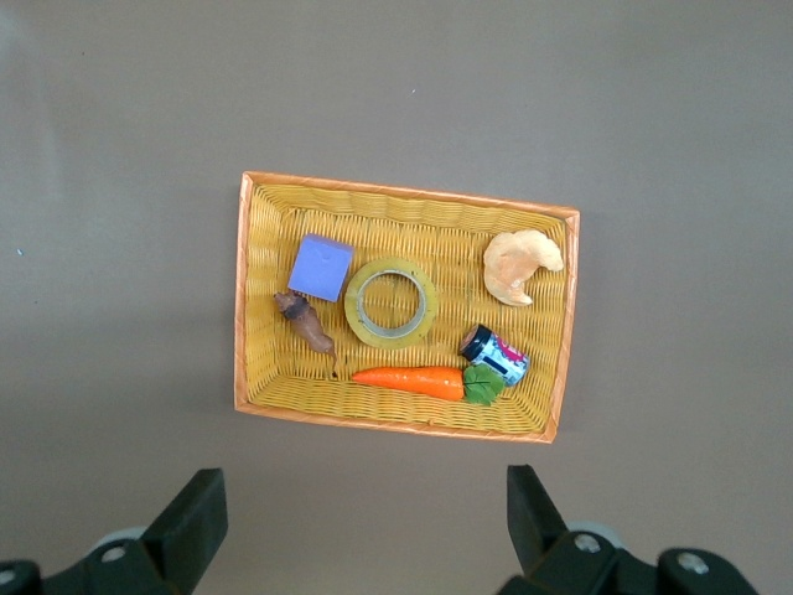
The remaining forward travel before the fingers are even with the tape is 43.3 centimetres.
